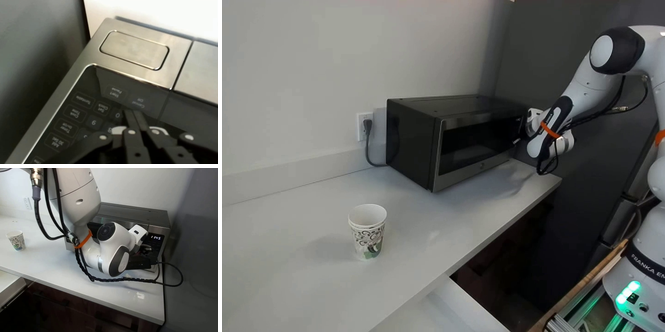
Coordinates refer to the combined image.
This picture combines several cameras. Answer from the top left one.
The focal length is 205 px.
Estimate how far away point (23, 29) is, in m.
0.212
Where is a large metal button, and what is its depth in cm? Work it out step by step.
Location: (134, 50)
Endpoints: (105, 39), (165, 59)
Apparent size = √((165 - 105)² + (59 - 39)²) = 63 px
True size ≈ 6.3 cm
Distance = focal length × true size / apparent size = 205 × 6.3 / 63 = 20.5 cm
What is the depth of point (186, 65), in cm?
19.1
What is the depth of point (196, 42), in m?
0.201
